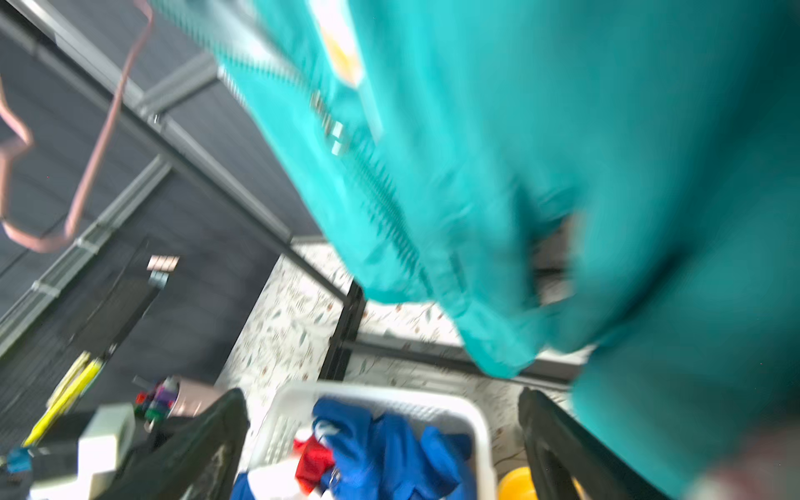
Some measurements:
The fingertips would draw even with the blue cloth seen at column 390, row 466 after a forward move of 13 centimetres.
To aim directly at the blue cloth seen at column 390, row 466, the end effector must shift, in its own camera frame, down.
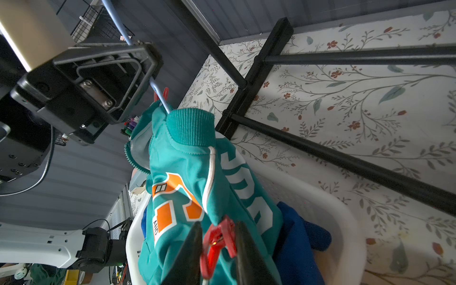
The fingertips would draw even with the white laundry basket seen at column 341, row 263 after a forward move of 1 centimetre.
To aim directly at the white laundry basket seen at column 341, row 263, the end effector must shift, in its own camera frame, down.
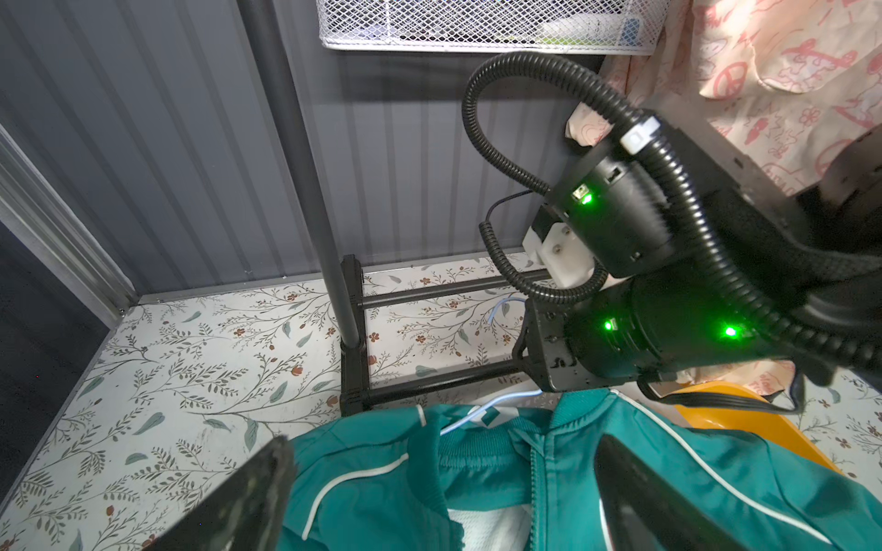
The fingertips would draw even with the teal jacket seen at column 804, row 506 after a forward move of 4 centimetres.
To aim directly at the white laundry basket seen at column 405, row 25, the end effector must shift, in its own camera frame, up.
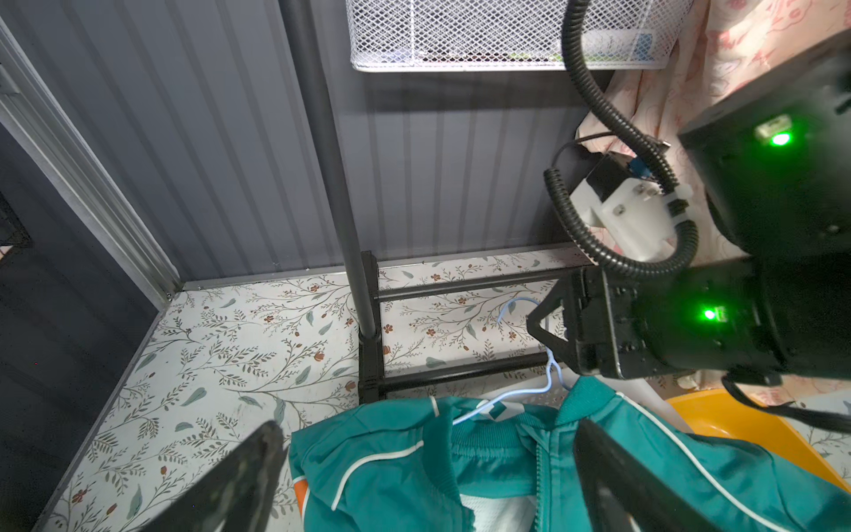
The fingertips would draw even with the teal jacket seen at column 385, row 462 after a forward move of 8 centimetres.
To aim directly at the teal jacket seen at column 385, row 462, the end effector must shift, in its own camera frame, down.
